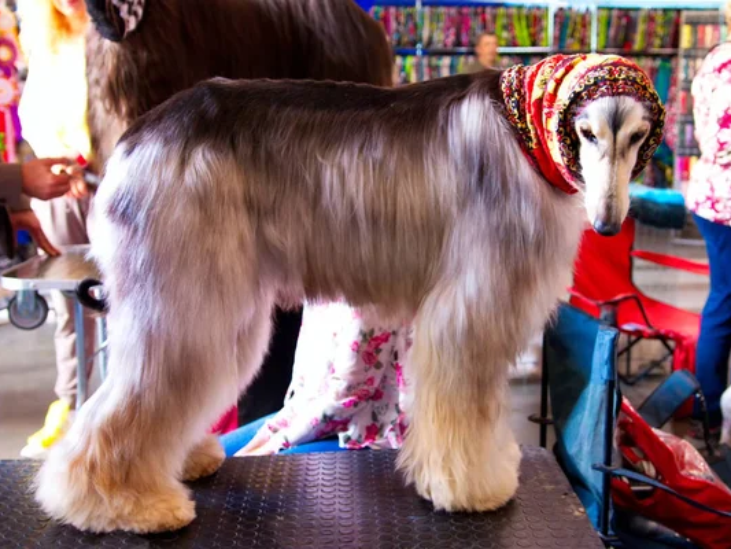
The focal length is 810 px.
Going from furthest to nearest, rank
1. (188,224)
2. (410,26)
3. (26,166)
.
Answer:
(410,26)
(26,166)
(188,224)

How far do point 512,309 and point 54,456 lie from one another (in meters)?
0.68

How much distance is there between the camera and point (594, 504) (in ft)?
5.25

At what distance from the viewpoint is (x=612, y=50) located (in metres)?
5.77

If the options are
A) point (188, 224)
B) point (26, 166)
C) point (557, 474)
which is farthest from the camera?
point (26, 166)

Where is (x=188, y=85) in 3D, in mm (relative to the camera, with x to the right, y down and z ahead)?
(-315, -336, 1445)

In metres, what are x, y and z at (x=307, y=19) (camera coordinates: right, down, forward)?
(-0.11, -0.49, 1.57)

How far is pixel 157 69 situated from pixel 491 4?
15.6 feet

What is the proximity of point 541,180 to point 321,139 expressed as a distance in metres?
0.30

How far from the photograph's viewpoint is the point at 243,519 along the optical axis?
1.25 metres

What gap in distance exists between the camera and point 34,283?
2.00 meters

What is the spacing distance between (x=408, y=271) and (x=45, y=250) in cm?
155

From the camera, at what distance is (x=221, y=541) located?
1.18m

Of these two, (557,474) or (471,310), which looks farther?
(557,474)

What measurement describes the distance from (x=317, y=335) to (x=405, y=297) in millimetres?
491

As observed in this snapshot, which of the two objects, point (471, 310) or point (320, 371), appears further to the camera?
point (320, 371)

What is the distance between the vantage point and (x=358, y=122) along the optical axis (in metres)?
1.10

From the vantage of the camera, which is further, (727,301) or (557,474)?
(727,301)

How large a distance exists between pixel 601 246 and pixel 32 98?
8.02ft

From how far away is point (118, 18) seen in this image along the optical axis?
4.34 feet

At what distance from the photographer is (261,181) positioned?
1089 millimetres

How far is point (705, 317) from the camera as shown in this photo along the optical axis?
116 inches

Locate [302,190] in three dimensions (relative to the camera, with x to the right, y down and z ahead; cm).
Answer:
(-8, -11, 109)
